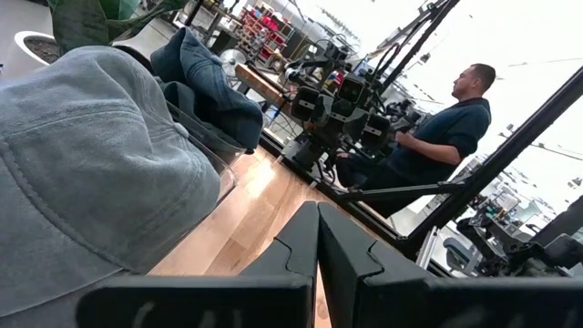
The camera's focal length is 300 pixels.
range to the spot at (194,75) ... 0.365 m
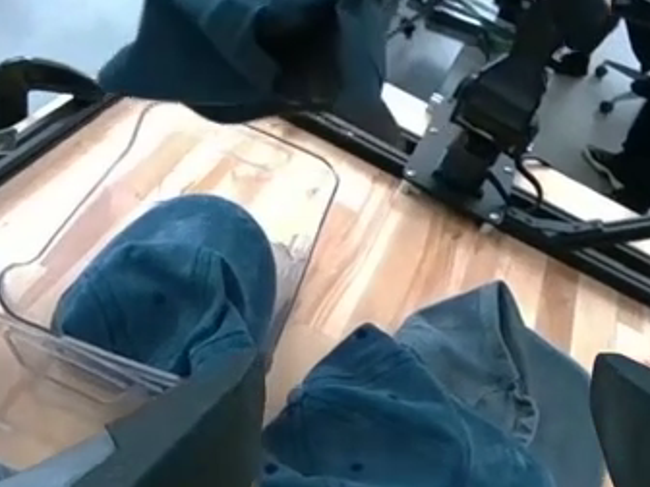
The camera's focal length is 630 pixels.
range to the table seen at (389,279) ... 0.641 m
